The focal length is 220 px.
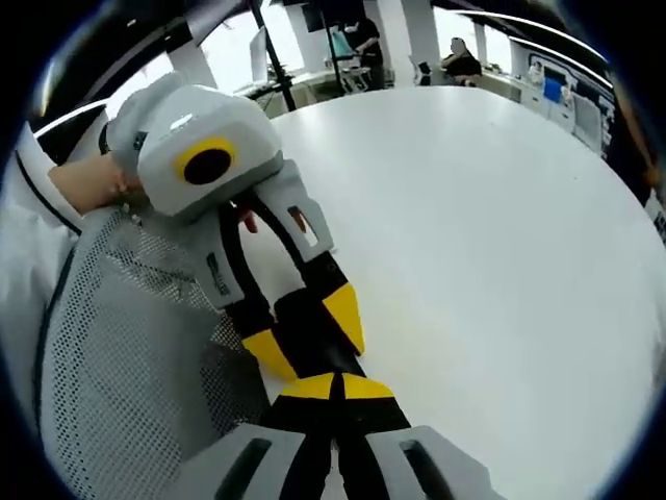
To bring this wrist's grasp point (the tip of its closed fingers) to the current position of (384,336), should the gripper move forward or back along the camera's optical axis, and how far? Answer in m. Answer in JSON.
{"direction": "forward", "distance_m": 0.021}

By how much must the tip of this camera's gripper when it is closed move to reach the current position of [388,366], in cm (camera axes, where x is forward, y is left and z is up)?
(0.8, -2.5, -1.3)

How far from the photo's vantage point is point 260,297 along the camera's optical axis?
13.7 centimetres

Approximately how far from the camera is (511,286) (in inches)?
5.62

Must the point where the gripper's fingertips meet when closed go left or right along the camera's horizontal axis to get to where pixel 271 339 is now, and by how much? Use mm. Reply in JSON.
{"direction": "left", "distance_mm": 52}

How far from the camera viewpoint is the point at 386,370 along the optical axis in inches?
5.28

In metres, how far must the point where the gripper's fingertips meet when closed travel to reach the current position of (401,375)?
0.04

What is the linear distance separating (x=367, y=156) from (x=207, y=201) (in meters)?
0.25

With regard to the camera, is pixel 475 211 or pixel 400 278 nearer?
pixel 400 278

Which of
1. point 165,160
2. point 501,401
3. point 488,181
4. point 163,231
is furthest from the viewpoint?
point 488,181

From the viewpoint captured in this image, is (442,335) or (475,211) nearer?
(442,335)

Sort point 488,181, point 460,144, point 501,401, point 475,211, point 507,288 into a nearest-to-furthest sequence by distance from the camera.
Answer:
point 501,401 < point 507,288 < point 475,211 < point 488,181 < point 460,144

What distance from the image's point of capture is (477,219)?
0.624 ft

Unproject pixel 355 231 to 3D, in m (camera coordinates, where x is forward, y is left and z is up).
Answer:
(0.210, -0.020, 0.033)

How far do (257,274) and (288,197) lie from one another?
103 mm

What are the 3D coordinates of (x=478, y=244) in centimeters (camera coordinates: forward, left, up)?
(17.4, -13.4, 2.0)

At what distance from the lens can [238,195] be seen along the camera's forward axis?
12.4cm

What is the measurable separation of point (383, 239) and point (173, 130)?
0.593 ft

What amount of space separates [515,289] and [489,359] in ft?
0.23

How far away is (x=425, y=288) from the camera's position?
0.534ft

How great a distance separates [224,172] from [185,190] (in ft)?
0.07

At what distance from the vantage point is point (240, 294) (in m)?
0.13

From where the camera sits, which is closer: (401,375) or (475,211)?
(401,375)

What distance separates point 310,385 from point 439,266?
0.14 metres

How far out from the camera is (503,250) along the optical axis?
164 millimetres

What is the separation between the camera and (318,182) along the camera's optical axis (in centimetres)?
27.3

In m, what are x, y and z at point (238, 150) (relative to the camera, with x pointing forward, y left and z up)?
(0.082, 0.043, 0.051)
